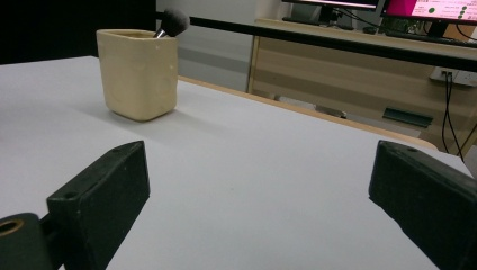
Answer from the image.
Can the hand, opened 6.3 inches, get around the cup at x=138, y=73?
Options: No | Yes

Yes

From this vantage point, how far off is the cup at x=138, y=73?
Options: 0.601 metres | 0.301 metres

0.301 metres

